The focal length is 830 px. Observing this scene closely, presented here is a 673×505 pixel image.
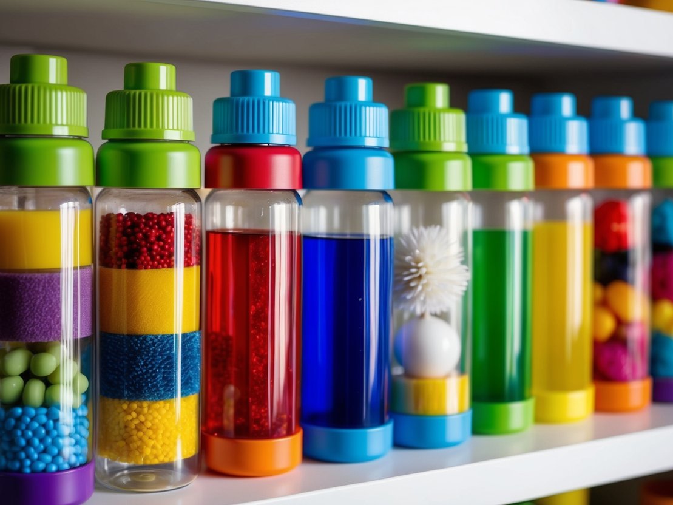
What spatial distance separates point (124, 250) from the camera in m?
0.55

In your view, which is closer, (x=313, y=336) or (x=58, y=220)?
(x=58, y=220)

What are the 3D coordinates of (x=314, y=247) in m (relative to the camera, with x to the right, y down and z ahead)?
(-0.02, 0.00, 0.65)

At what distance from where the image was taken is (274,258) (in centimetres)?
60

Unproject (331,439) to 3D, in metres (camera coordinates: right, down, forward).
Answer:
(0.00, 0.14, 0.64)

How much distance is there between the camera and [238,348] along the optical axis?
60 centimetres

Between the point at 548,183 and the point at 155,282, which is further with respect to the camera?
the point at 548,183

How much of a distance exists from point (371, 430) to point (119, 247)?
236 millimetres

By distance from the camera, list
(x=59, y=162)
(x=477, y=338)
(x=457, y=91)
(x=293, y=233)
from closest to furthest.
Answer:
(x=59, y=162) < (x=293, y=233) < (x=477, y=338) < (x=457, y=91)

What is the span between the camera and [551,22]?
673mm

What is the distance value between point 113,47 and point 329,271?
271 millimetres

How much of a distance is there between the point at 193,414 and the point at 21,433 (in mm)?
115

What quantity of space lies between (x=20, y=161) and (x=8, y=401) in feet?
0.50

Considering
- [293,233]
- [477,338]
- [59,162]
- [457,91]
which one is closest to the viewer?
[59,162]

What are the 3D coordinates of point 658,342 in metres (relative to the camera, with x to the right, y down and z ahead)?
(0.32, 0.09, 0.83)

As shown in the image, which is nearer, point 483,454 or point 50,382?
point 50,382

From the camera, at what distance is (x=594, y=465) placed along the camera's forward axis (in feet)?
2.28

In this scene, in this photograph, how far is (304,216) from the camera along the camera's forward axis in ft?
2.19

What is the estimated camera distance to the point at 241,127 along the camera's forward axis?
1.92 feet

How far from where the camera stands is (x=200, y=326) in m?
0.60

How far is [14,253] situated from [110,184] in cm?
7

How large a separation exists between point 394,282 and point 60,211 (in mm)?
269

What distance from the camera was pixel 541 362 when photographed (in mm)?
772
